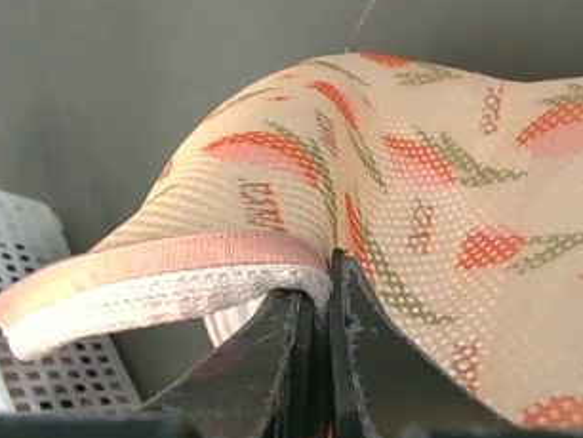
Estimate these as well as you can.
Prompt: Find out if the spot at (294, 412) is farther than 6.1 cm from the camera
Yes or no?
Response: Yes.

Prompt: ok so the spot at (303, 48) and the spot at (80, 330), which one is further away from the camera in this shot
Answer in a sentence.
Response: Between the spot at (303, 48) and the spot at (80, 330), the one lying at greater depth is the spot at (303, 48).

Prompt: Tell me the distance between the camera and the spot at (298, 219). [cm] Answer in a sentence.
Response: The spot at (298, 219) sits 15.1 cm from the camera.

Prompt: Does the spot at (75, 311) or the spot at (52, 6) sit farther from the camera? Answer in a sentence.
Response: When the spot at (75, 311) and the spot at (52, 6) are compared by camera distance, the farther is the spot at (52, 6).

Prompt: 15 cm — is the spot at (536, 132) closer than that to the camera? Yes or no?
Response: No.

